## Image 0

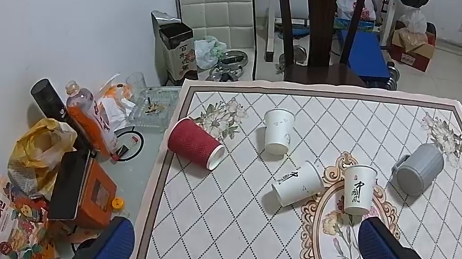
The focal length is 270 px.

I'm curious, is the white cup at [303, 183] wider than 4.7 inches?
No.
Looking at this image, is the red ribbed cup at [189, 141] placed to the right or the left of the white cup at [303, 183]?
left
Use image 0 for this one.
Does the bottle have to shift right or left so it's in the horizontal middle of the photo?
right
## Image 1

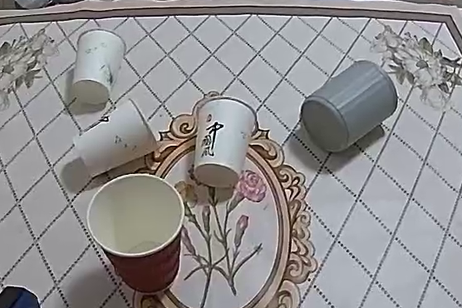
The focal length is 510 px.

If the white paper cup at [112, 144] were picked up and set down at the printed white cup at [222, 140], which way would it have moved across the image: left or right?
right
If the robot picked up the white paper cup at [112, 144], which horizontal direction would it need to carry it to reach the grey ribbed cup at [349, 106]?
right
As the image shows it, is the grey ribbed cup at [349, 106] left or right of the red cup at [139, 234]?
right
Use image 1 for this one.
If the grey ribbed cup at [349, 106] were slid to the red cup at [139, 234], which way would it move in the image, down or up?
down
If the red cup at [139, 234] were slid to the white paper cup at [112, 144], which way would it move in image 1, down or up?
up
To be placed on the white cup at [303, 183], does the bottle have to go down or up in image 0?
down
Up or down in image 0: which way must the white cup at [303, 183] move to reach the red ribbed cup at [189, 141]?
up
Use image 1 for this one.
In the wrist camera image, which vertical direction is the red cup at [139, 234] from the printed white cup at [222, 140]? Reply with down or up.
down
